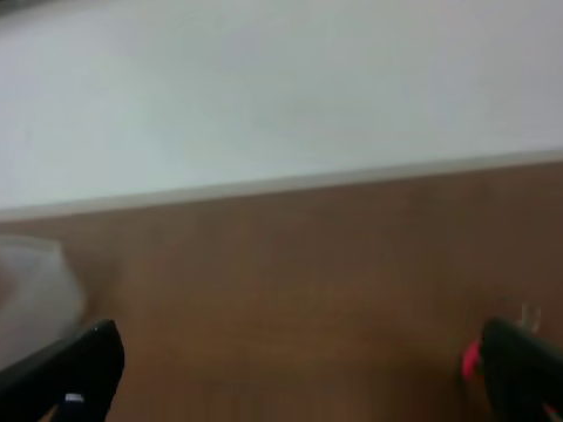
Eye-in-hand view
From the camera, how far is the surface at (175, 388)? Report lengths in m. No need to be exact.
0.40 m

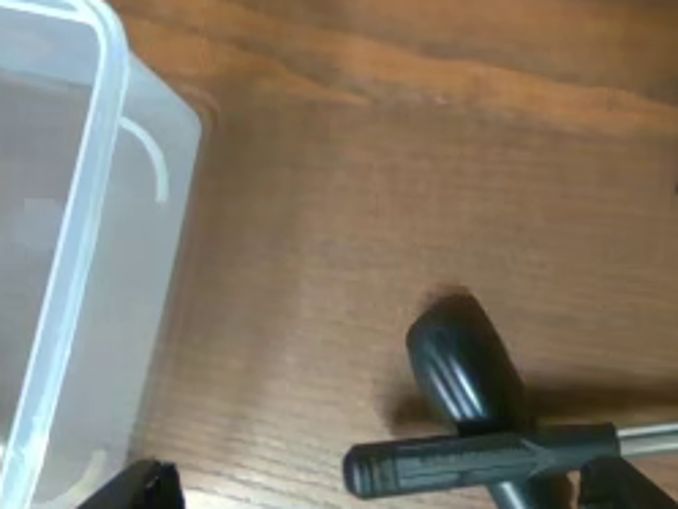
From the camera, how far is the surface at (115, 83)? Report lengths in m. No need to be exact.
0.23 m

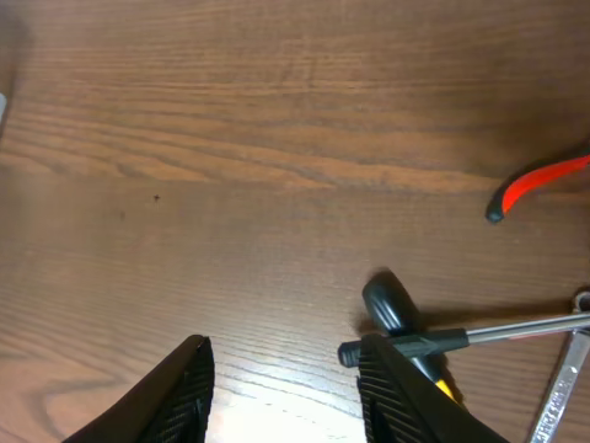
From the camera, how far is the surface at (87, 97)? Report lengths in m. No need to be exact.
0.39 m

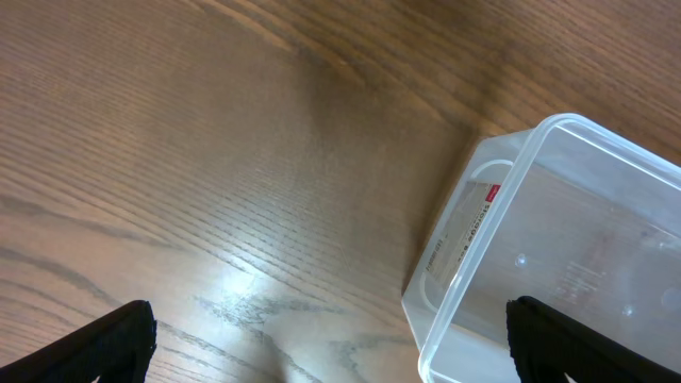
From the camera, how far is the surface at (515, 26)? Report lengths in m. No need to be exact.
0.29 m

